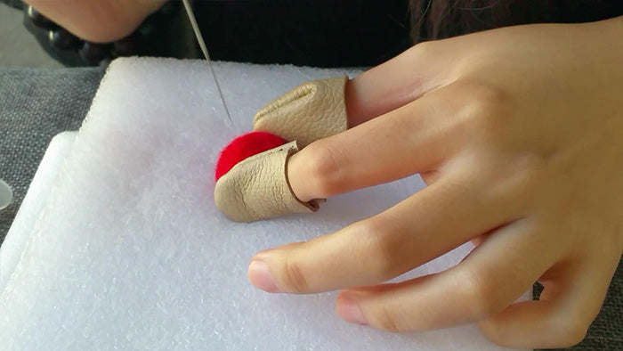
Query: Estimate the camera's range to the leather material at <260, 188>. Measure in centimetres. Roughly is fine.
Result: 25
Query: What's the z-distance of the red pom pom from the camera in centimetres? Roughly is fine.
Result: 26
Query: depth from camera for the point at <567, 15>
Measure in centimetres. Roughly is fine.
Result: 30
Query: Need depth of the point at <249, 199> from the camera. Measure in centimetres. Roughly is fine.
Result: 26
